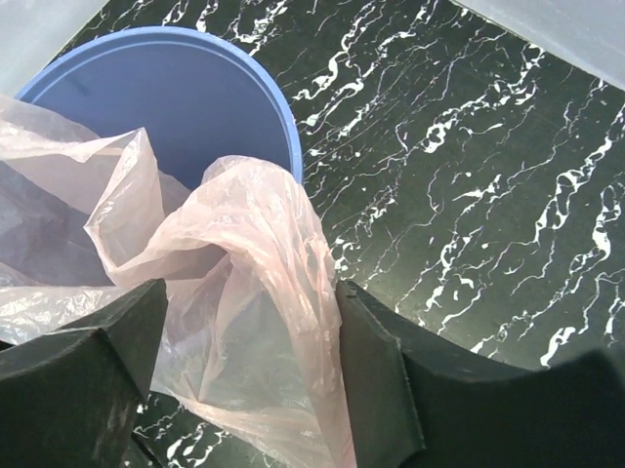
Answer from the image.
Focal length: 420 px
As seen in the photo, from the gripper the trash bin seen at 160,78 is off to the left.
Direction to move the gripper sideways, toward the trash bag seen at 39,218: left.
Vertical direction of the trash bag seen at 39,218 from the trash bin seen at 160,78 in the frame: down
